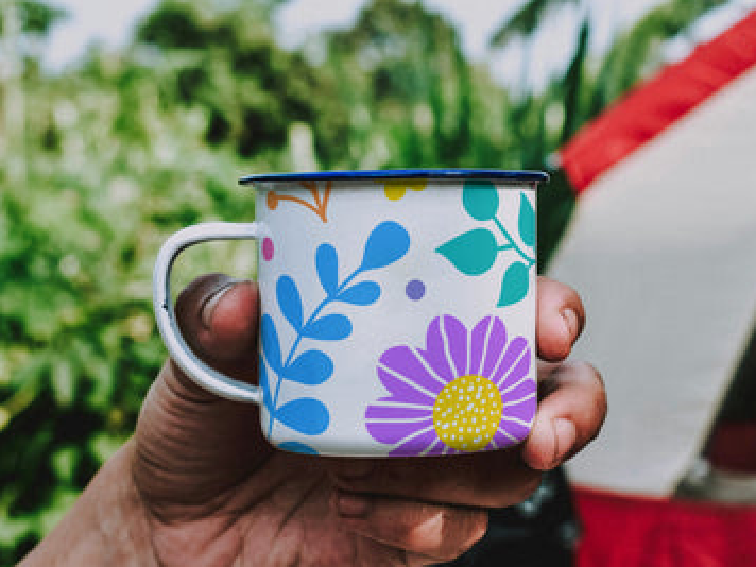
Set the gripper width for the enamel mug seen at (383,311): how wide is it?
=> 0.078m
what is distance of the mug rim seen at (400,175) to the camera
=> 0.348m
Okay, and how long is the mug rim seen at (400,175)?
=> 0.084m
